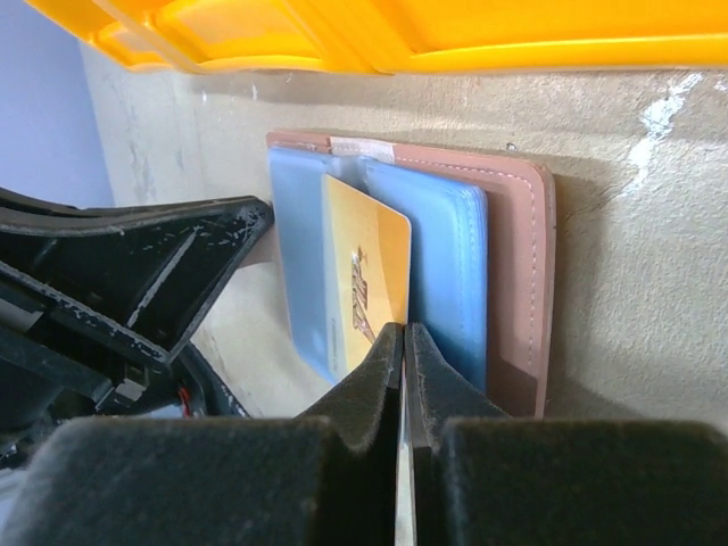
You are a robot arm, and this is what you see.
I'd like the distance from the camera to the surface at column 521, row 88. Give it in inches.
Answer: 4.4
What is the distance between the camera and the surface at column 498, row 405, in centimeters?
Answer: 13.2
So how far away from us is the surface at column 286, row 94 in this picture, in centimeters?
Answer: 21.0
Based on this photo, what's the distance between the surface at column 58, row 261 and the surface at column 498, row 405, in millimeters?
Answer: 172
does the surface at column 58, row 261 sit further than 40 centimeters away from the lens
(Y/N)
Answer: N
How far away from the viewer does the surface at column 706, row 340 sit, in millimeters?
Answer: 90
